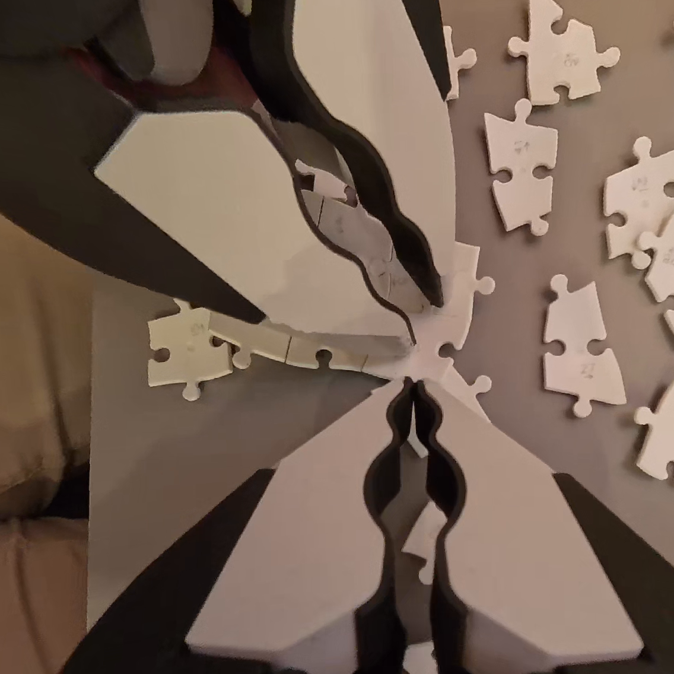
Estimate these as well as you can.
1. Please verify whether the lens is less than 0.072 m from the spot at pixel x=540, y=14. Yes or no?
no
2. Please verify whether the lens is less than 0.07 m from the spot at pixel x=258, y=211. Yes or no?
no
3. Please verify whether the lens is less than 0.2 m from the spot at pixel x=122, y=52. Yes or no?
yes
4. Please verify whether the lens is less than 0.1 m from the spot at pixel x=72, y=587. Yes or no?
no
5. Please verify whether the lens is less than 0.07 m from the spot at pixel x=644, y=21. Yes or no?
no
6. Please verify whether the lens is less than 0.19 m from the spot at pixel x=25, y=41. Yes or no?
yes
